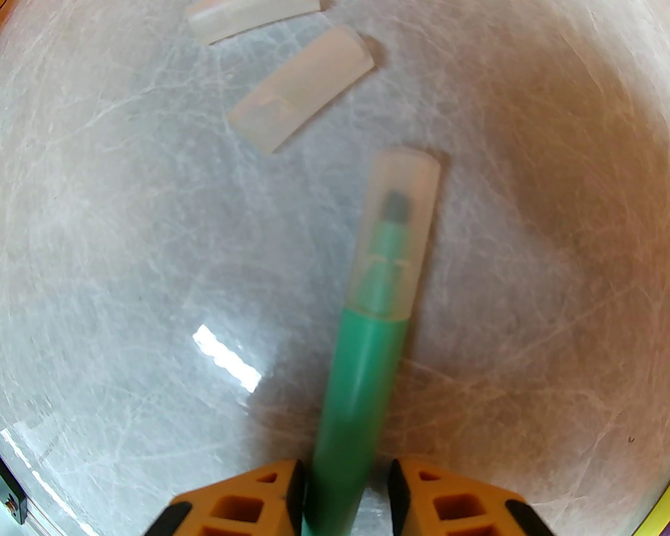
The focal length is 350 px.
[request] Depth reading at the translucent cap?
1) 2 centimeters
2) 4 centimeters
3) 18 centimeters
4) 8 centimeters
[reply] 4
